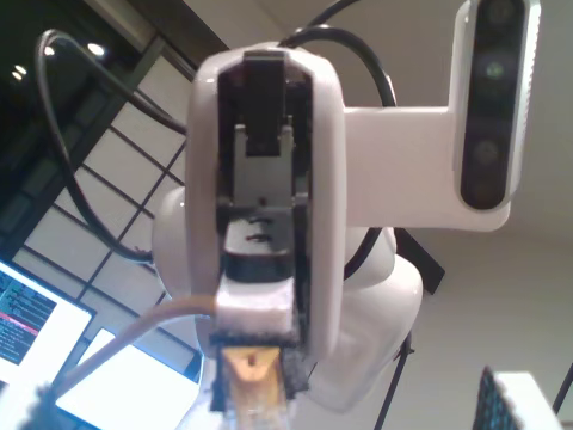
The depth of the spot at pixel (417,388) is 395.6 cm.
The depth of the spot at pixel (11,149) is 334.1 cm.
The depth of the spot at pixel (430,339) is 407.9 cm.
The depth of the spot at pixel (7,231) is 332.8 cm.
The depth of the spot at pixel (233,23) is 353.1 cm.
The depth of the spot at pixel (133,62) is 371.6 cm.
